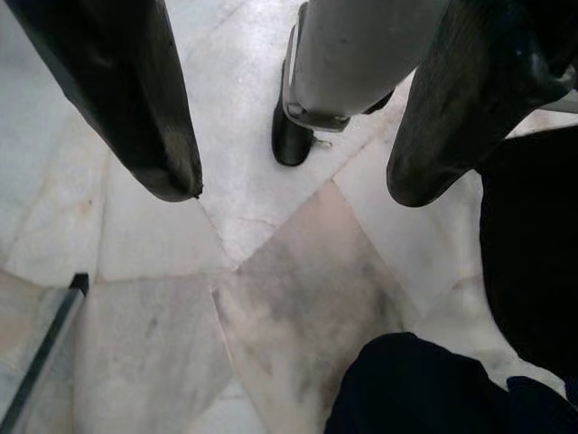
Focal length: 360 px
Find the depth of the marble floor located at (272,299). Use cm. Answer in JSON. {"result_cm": 63.5}
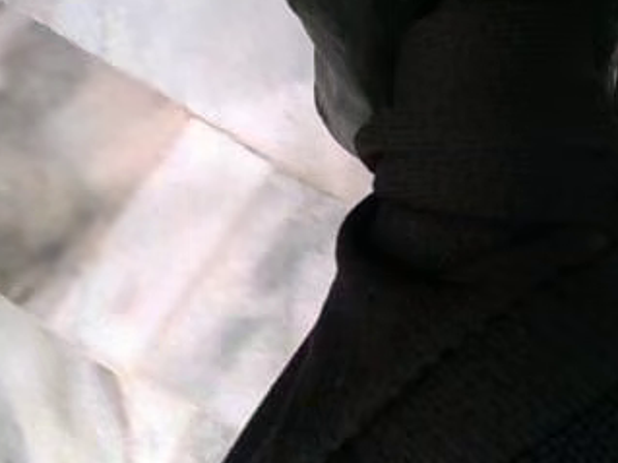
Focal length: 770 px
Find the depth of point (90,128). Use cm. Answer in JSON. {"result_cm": 88.7}
